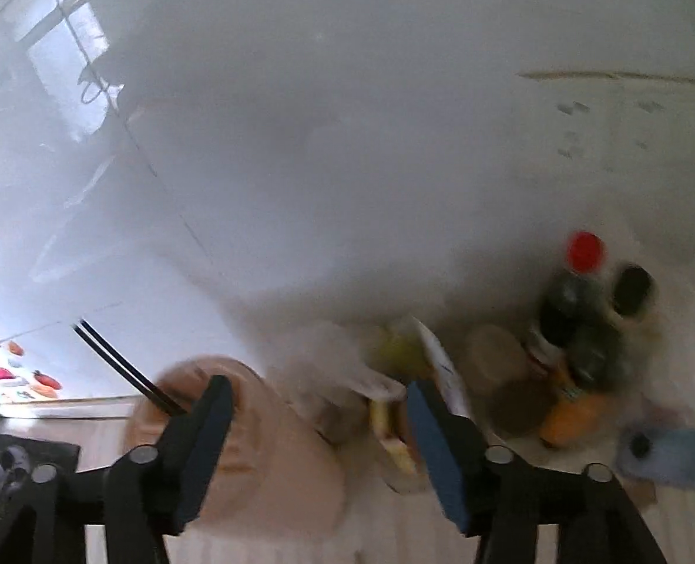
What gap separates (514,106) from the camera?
0.679ft

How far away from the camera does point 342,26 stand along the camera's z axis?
175 mm

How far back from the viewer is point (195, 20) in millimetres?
164

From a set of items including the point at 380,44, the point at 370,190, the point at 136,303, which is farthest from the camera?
the point at 136,303

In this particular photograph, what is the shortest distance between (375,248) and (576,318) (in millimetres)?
195

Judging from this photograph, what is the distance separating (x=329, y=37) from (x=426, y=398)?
198mm

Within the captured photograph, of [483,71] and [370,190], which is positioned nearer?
[483,71]

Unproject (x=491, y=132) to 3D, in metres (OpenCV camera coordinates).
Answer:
(0.101, -0.103, 0.223)

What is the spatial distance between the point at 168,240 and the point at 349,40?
0.696 ft

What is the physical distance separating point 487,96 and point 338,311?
9.07 inches

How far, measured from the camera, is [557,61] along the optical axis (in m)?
0.17

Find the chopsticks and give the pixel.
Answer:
(123,367)

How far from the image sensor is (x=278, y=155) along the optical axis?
0.768ft

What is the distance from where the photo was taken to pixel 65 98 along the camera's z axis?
0.597 feet

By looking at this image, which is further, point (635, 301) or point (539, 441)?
point (539, 441)

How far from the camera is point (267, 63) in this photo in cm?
18.9

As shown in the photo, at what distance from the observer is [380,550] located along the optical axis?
276 millimetres

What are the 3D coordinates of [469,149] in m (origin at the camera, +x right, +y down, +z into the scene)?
(0.086, -0.093, 0.233)
